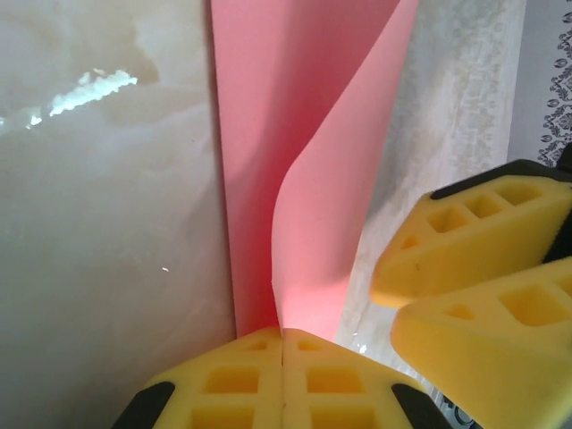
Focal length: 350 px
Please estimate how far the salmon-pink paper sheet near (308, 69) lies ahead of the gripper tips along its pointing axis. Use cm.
3.7 centimeters
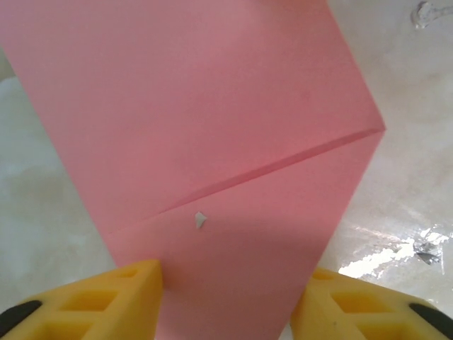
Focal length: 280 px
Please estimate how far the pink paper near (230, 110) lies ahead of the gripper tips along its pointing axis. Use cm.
1.7 centimeters
